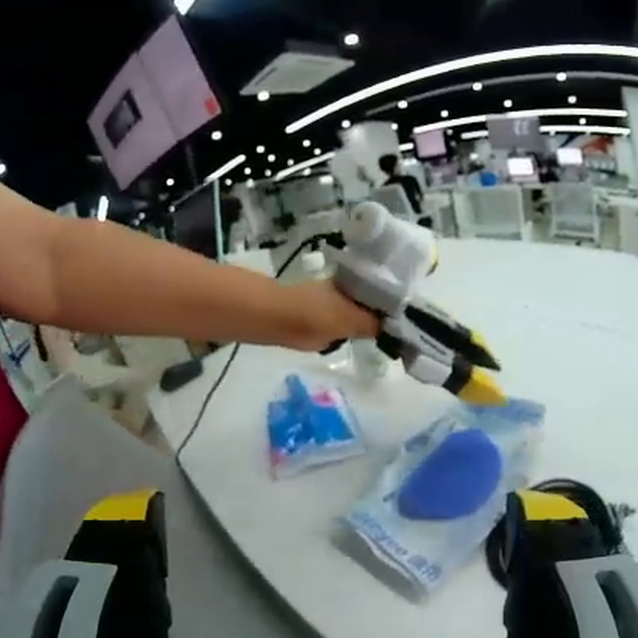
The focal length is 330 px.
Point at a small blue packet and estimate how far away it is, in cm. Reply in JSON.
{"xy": [314, 430], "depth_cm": 33.5}
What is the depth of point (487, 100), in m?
3.753
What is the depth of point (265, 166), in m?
4.804
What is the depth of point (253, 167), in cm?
478.9
